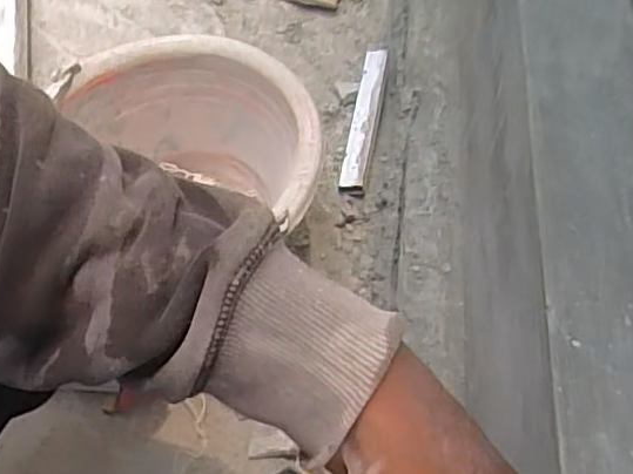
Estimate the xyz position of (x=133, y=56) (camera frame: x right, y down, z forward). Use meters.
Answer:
(-0.170, -0.167, 0.643)

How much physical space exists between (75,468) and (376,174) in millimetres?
412

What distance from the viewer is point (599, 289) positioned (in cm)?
40.3

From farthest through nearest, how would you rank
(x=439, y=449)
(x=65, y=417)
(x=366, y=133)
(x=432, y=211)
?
(x=366, y=133)
(x=432, y=211)
(x=65, y=417)
(x=439, y=449)

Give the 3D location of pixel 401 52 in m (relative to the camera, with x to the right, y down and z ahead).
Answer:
(0.100, -0.220, 0.842)

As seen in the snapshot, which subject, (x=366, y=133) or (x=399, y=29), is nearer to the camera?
(x=366, y=133)

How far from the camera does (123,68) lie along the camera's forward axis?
2.116 ft

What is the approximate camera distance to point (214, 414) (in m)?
0.607

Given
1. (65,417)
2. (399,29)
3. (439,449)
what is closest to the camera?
(439,449)

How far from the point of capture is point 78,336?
0.256 metres

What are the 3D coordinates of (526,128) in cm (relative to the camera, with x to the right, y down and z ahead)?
(14.2, -7.4, 48.5)

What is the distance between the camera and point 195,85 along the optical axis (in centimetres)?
66.4

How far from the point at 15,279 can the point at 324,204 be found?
1.606ft

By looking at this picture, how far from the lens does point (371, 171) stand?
29.74 inches

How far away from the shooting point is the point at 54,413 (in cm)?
60.1

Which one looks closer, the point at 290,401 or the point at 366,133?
the point at 290,401

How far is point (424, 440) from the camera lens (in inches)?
9.62

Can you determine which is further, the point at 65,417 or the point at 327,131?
the point at 327,131

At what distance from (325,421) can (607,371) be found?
19.6 centimetres

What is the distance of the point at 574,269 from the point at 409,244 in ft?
0.820

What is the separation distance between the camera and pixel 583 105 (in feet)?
1.599

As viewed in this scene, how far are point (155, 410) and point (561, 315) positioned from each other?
1.202ft

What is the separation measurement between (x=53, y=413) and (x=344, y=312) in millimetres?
441
